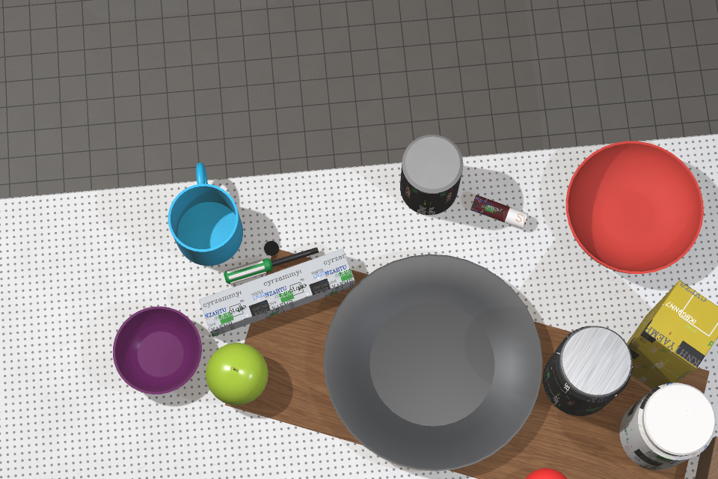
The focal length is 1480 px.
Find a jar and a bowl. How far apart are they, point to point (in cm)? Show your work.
Jar: pixel (668, 426), depth ≈ 166.6 cm
Bowl: pixel (157, 350), depth ≈ 183.9 cm
Gap across the image ≈ 60.2 cm
Depth gap = 183.9 − 166.6 = 17.3 cm
Distance = √(gap across the image² + depth gap²) = √(60.2² + 17.3²) = 62.6 cm
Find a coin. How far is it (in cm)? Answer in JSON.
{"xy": [271, 248], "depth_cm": 187.1}
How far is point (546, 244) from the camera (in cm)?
187.4
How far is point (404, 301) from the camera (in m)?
1.849
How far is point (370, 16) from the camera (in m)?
2.830
